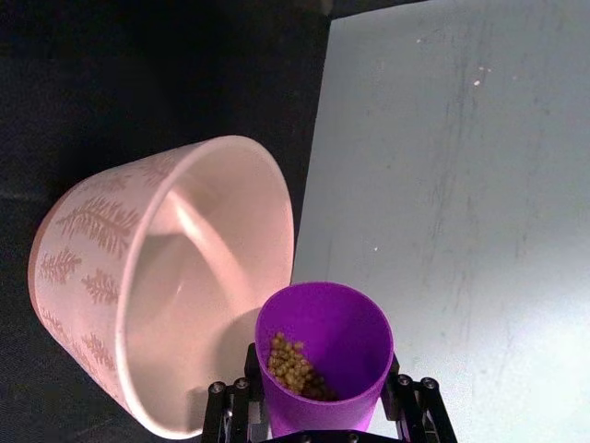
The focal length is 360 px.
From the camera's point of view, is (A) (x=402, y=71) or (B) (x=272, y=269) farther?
(A) (x=402, y=71)

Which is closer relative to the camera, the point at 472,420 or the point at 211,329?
the point at 211,329

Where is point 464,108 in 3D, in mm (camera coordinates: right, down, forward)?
(311, -208, 661)

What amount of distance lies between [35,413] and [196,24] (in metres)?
0.241

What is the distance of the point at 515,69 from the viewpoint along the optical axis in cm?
63.6

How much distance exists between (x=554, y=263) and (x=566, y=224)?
2.60 inches

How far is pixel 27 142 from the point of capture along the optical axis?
154mm

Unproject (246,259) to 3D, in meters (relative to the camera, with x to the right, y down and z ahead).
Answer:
(-0.030, 0.024, 0.233)

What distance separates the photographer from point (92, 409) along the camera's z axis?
204mm

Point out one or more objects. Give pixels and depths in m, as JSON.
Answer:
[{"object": "cup", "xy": [323, 346], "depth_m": 0.166}]

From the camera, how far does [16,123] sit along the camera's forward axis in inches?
5.87

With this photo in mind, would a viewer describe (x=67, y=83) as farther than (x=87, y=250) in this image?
Yes

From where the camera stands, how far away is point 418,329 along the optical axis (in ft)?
2.144

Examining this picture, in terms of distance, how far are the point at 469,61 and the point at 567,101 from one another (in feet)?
0.574

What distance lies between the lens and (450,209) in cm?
65.3

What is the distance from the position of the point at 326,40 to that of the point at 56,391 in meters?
0.436

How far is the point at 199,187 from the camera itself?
0.676 ft

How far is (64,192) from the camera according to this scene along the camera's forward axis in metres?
0.172
